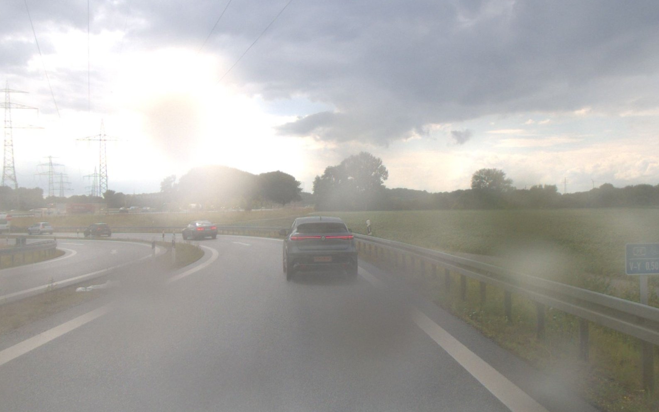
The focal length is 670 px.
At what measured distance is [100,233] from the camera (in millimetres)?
73441

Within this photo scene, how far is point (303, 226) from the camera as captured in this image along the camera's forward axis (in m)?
15.4

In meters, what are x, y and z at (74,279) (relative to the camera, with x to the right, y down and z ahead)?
(-7.06, 1.93, 18.44)

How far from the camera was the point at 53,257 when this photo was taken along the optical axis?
41242 mm

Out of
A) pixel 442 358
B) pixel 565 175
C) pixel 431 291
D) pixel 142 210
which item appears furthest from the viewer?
pixel 142 210

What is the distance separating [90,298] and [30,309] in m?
1.34

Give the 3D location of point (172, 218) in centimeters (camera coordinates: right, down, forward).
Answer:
(-587, 43, 2488)

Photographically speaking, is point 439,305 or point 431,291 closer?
point 439,305

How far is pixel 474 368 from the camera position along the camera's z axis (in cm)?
692

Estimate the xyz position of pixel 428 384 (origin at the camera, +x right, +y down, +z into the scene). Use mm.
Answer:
(917, 1578, 6203)

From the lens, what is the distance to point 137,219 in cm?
2470

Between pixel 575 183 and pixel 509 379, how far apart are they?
2.55 metres

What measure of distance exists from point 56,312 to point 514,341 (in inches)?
285

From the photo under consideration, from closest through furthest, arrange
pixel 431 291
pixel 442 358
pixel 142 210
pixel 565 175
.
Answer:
pixel 442 358
pixel 565 175
pixel 431 291
pixel 142 210

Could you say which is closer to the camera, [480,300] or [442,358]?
[442,358]

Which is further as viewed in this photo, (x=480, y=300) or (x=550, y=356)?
(x=480, y=300)

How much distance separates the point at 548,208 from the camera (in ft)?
25.6

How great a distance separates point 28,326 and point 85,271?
1264cm

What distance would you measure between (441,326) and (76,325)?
5132 mm

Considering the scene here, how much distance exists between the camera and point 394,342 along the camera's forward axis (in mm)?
8154

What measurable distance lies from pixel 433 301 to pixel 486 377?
553 cm

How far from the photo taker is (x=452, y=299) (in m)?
12.0

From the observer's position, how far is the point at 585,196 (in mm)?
7614
